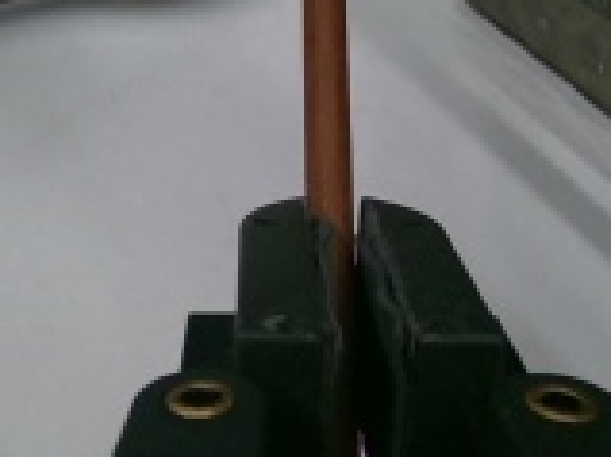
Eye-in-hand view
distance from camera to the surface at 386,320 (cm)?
The z-distance from the camera to the surface at 386,320 is 8.1 centimeters.
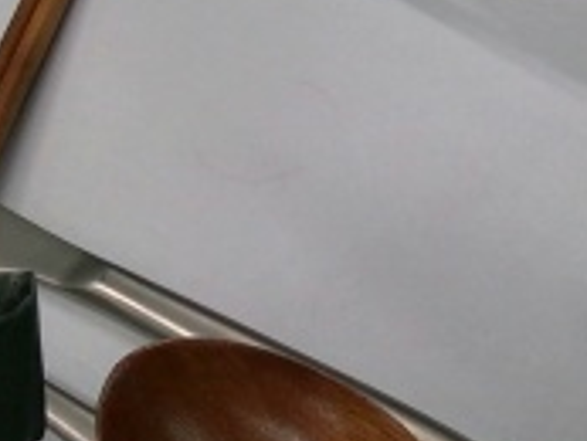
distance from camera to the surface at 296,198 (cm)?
The z-distance from the camera to the surface at 296,198 is 17.9 centimeters.
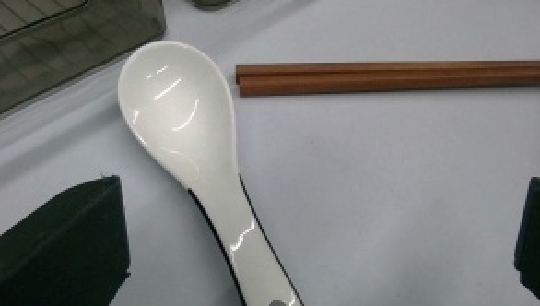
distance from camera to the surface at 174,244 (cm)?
The z-distance from the camera to the surface at 174,244 is 13.7 centimeters.
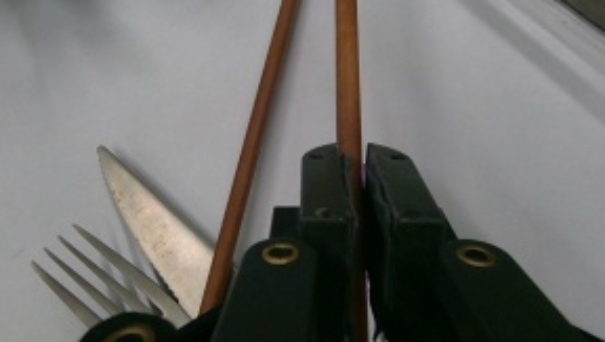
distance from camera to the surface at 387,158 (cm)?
The z-distance from the camera to the surface at 387,158 is 9.2 centimeters.
